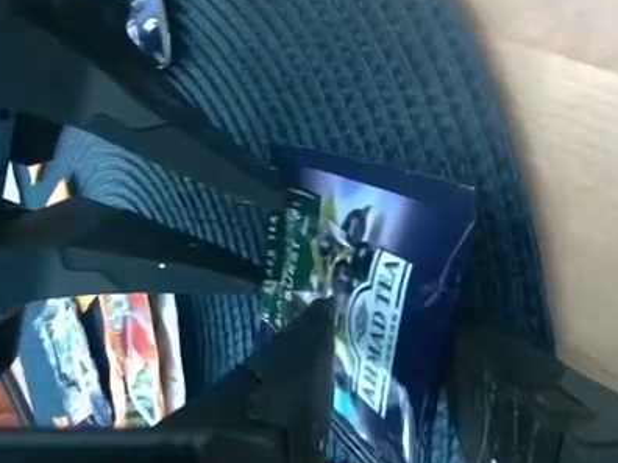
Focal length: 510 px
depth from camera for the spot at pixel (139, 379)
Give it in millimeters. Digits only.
202

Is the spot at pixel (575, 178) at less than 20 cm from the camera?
Yes.

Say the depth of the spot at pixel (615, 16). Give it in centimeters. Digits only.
7.8

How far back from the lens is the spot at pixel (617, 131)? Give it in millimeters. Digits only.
79

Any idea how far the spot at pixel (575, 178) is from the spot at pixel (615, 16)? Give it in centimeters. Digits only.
2.7

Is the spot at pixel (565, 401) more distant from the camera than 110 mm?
No.

